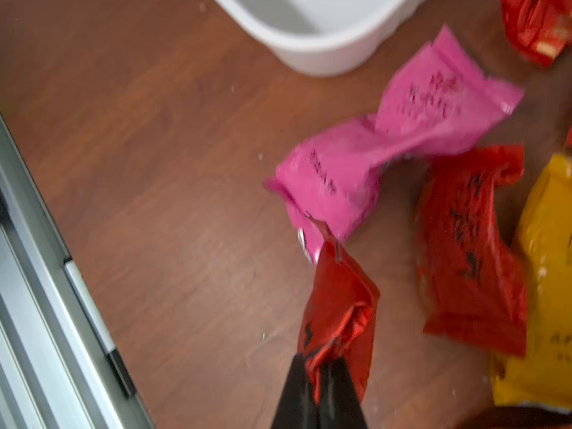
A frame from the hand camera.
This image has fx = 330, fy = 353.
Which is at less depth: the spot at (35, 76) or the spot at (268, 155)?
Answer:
the spot at (268, 155)
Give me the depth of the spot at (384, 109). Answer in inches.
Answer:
about 7 in
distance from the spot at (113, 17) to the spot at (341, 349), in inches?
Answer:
about 11 in
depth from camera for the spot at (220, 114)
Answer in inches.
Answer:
about 9 in
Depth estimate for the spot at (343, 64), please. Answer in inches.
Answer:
about 7 in
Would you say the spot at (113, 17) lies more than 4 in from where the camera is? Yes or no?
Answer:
yes
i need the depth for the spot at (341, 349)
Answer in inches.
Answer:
about 3 in
